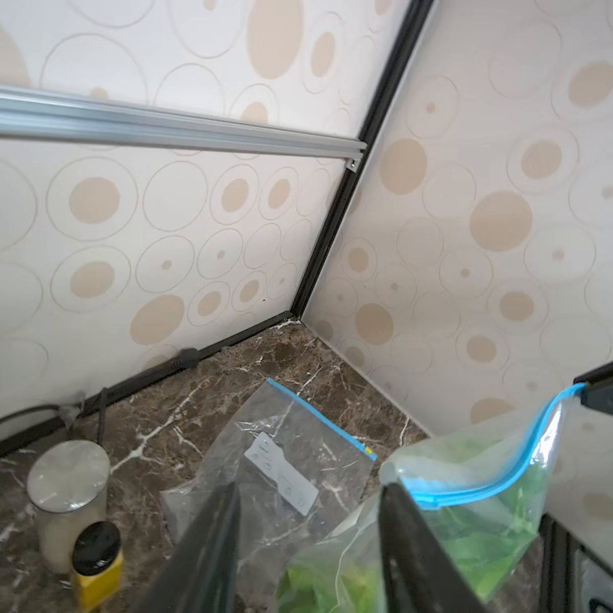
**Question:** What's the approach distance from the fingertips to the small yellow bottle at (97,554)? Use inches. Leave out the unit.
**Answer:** 5.4

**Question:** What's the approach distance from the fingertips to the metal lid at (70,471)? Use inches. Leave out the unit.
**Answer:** 6.8

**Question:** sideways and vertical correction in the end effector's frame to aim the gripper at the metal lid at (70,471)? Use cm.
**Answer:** 23.6 to the left, 20.5 down

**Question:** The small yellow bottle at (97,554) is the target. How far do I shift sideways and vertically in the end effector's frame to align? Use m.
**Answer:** 0.208 to the left, 0.273 down

